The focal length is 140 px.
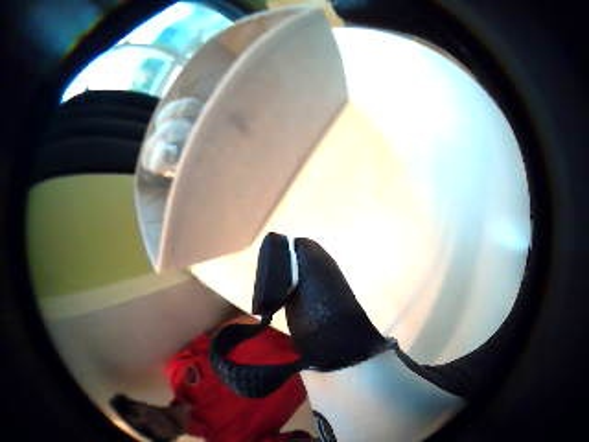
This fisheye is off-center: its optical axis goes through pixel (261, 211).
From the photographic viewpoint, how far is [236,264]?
319 mm

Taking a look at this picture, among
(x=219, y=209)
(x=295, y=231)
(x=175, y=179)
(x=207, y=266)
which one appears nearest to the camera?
(x=175, y=179)

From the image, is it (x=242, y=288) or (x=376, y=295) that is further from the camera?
(x=242, y=288)

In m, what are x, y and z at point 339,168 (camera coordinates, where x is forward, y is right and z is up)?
(0.212, 0.129, 0.071)

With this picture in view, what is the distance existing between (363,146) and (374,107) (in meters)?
0.092

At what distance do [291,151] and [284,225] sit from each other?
0.132 meters

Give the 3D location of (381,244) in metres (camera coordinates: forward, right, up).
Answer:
(0.171, 0.181, -0.049)

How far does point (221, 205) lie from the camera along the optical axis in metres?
0.155

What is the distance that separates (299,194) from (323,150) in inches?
3.56

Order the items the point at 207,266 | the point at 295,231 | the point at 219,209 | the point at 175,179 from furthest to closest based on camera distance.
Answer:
the point at 207,266, the point at 295,231, the point at 219,209, the point at 175,179

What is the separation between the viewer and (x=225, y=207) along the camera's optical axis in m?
0.162

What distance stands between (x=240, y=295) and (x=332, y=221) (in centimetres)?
26.6

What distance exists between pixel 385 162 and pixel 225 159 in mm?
233

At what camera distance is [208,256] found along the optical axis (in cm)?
20.1

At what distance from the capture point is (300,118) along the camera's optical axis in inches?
6.15

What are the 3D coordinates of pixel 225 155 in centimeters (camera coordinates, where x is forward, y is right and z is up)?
(11.9, -3.2, 4.9)

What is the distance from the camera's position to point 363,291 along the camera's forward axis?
0.576ft

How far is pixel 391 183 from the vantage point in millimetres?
166

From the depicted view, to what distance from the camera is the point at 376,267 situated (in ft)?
0.564

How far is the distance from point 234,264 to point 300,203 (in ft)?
0.679

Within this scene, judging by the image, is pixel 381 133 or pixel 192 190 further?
pixel 381 133

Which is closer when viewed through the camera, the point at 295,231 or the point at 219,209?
the point at 219,209

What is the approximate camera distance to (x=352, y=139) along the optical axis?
20.0 centimetres
